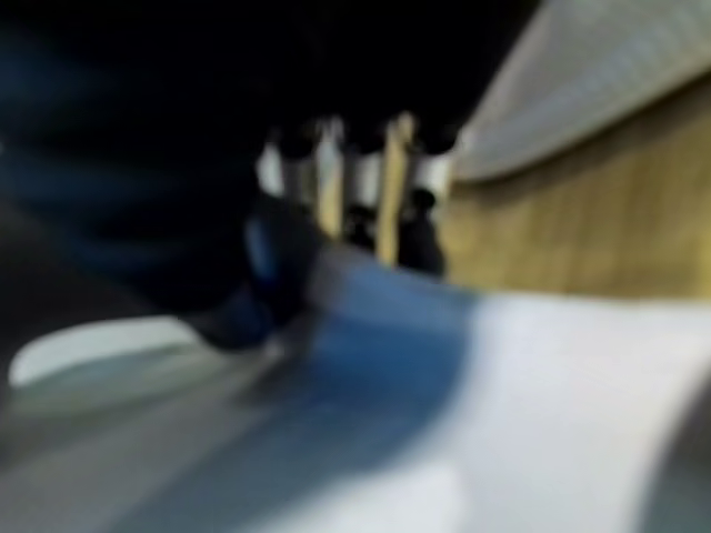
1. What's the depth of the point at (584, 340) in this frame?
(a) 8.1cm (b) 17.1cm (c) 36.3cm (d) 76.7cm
a
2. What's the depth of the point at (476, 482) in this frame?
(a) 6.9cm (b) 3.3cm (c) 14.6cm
a
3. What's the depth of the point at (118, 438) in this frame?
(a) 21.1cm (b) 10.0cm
b
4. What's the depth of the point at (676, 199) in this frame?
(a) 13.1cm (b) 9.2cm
a
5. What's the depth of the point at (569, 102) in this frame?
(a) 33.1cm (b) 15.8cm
b
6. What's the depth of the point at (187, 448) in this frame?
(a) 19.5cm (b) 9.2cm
b
